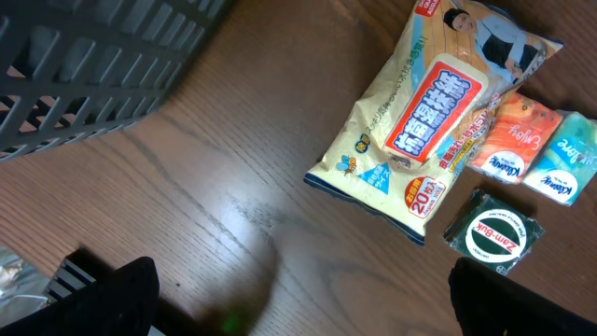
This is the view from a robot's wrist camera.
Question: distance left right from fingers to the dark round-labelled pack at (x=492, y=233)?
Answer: right: 18.4 centimetres

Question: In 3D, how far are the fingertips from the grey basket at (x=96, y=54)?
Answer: 16.4 centimetres

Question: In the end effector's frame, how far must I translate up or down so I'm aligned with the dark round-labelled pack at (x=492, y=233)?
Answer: down: 11.0 centimetres

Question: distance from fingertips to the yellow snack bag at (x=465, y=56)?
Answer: 23.0 centimetres

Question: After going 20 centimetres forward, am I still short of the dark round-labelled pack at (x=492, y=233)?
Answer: no

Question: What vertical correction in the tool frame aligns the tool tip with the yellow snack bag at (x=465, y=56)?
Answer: up: 4.7 centimetres

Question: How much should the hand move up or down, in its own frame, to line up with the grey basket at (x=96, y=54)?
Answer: up: 5.6 centimetres

